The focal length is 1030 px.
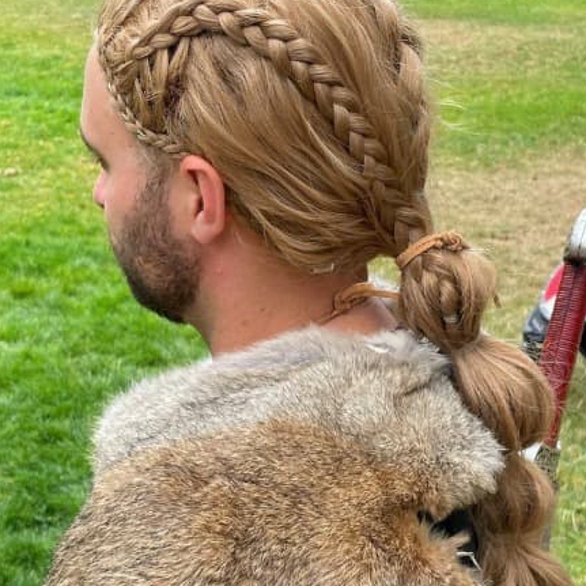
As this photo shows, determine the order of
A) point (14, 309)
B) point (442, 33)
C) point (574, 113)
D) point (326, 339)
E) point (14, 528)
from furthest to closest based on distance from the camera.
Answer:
1. point (442, 33)
2. point (574, 113)
3. point (14, 309)
4. point (14, 528)
5. point (326, 339)

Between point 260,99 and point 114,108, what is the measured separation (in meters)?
0.25

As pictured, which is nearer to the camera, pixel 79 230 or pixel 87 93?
pixel 87 93

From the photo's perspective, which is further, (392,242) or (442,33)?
(442,33)

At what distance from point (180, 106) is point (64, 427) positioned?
151 inches

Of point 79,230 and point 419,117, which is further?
point 79,230

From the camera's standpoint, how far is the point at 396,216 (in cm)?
149

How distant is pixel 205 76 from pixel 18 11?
63.0 ft

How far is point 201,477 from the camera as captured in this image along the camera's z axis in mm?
1248

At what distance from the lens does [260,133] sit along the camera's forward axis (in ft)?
4.47

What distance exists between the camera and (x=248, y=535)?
1.21 metres

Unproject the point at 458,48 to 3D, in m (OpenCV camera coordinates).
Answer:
(2.66, -3.92, 16.56)

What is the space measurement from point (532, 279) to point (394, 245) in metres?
5.87

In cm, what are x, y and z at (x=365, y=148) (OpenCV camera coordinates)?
(10, -20, 141)

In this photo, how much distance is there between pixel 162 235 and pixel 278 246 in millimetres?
186

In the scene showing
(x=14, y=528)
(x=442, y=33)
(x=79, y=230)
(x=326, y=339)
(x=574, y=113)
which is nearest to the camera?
(x=326, y=339)

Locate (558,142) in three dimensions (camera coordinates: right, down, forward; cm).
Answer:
(283, -161, 1108)

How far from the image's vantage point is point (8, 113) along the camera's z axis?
37.6 ft

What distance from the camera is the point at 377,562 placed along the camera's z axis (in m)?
1.22

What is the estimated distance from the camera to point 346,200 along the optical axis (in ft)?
4.71

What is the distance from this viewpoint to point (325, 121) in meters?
1.38

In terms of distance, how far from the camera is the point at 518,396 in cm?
144

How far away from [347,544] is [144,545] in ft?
0.78
